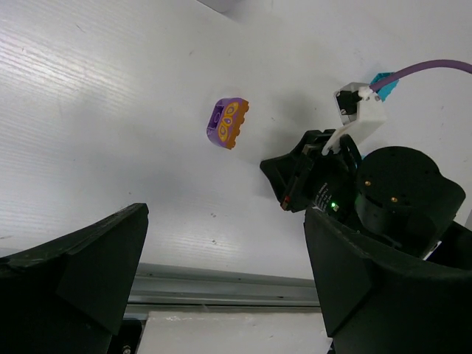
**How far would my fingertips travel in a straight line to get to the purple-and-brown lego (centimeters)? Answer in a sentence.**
The separation between the fingertips and the purple-and-brown lego measures 21.9 cm.

